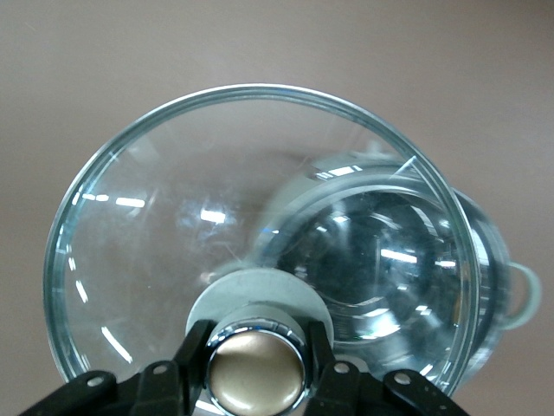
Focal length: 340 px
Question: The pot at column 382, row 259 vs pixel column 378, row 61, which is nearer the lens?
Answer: The pot at column 382, row 259

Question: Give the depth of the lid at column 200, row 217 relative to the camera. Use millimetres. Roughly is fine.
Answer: About 232 millimetres

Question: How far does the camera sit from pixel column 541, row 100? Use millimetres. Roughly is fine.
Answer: About 385 millimetres

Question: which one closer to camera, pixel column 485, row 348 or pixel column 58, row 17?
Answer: Pixel column 485, row 348

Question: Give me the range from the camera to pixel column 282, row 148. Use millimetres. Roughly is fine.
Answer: About 345 millimetres

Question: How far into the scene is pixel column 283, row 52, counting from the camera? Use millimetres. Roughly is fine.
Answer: About 375 millimetres

